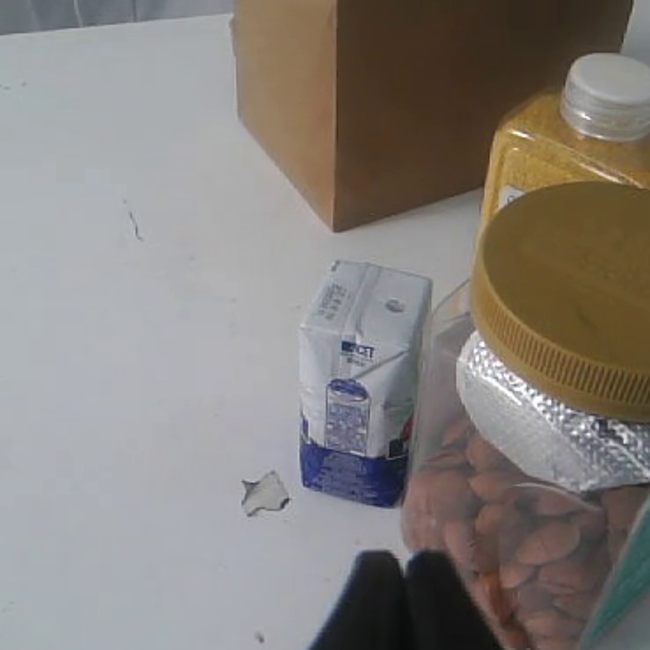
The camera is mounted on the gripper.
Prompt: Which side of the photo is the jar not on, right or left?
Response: left

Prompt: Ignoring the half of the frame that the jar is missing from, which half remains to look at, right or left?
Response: right

